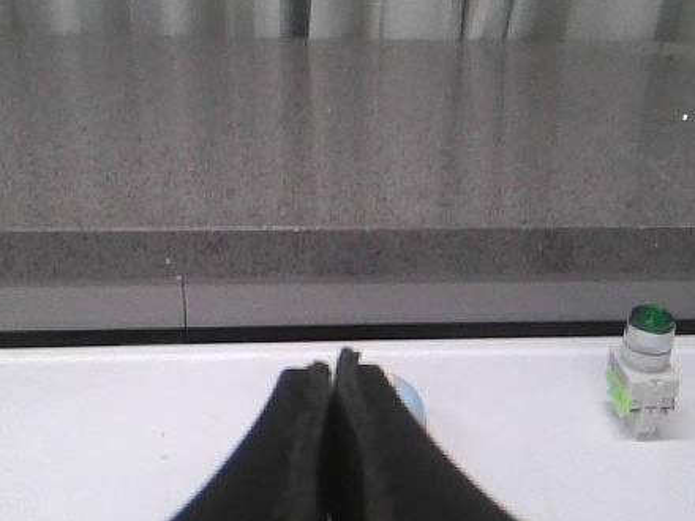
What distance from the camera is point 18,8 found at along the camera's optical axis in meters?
1.08

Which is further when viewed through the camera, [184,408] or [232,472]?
[184,408]

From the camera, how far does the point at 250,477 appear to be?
0.281 feet

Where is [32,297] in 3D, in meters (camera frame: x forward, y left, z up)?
(0.538, 0.219, -0.026)

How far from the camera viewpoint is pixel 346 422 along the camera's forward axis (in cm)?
10.4

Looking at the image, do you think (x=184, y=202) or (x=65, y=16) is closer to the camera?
(x=184, y=202)

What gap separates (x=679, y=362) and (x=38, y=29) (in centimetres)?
93.7

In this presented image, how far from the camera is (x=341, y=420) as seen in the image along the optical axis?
0.356ft

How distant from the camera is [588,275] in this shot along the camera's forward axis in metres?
0.56

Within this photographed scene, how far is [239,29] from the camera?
3.598 ft

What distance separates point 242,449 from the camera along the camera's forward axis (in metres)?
0.09

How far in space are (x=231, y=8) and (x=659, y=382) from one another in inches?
32.73

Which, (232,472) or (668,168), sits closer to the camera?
(232,472)

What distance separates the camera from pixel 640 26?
113.4 cm

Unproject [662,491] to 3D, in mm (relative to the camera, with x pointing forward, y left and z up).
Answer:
(448, -177, -130)

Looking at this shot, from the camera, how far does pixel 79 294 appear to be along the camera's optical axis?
537 millimetres

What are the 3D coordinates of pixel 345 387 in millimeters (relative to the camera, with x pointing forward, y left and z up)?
(113, 0, -18)

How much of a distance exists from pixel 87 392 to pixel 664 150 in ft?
1.65

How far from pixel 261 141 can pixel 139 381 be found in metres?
0.25

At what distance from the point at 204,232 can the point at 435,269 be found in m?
0.16

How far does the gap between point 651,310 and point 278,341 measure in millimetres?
256

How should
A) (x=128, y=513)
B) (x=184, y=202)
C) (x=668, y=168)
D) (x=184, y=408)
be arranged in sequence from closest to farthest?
(x=128, y=513)
(x=184, y=408)
(x=184, y=202)
(x=668, y=168)

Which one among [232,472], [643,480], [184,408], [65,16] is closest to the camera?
[232,472]
